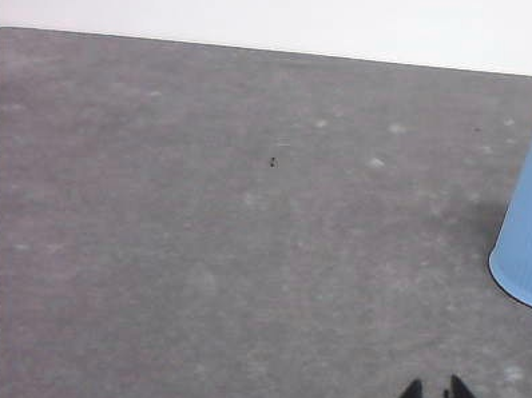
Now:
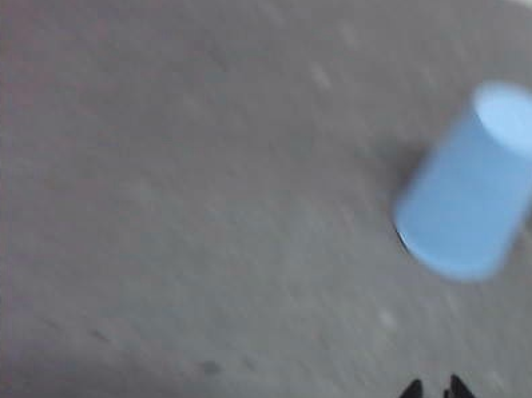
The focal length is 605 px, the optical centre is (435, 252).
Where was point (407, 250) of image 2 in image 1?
[514, 299]
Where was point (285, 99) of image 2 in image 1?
[347, 184]
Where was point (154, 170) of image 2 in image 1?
[217, 259]
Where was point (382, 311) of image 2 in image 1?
[504, 364]
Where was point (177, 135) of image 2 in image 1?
[238, 226]
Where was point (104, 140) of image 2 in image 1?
[162, 240]
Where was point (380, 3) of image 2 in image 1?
[424, 103]
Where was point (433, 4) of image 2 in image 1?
[476, 98]
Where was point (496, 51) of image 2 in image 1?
out of view
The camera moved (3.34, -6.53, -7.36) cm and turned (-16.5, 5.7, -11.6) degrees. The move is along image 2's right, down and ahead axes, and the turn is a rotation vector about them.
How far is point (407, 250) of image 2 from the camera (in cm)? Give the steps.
In image 1: (514, 299)
Lens distortion: small
Corrected for the turn = (514, 299) rotated by (16.5, -5.7, 11.6) degrees = (461, 133)
Disparity in y = 133 − 250 = -117 px
Pixels from centre = 133 − 252 = -119 px
Depth = (focal length × move down − pixels from centre × move ahead) / disparity = (605 × (-6.53) − (-119) × (-7.36)) / (-117) = (-3950.65 − 875.84) / (-117) = -4826.49 / (-117) = 41.3 cm
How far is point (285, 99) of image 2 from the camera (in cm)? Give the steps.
In image 1: (347, 184)
Lens distortion: small
Corrected for the turn = (347, 184) rotated by (16.5, -5.7, 11.6) degrees = (310, -31)
Disparity in y = -31 − 99 = -130 px
Pixels from centre = -31 − 252 = -283 px
Depth = (focal length × move down − pixels from centre × move ahead) / disparity = (605 × (-6.53) − (-283) × (-7.36)) / (-130) = (-3950.65 − 2082.88) / (-130) = -6033.53 / (-130) = 46.4 cm
